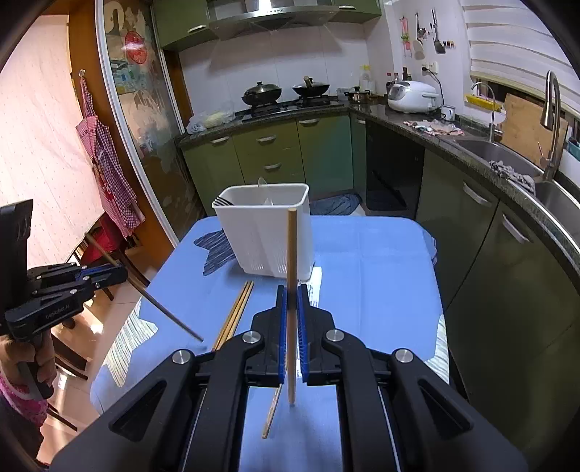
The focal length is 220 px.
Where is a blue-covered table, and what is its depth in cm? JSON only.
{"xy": [381, 272], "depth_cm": 37.1}
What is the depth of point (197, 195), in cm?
175.1
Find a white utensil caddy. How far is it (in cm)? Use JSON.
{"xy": [268, 236], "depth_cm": 33.5}
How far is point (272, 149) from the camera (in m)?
1.544
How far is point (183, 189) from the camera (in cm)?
148.5
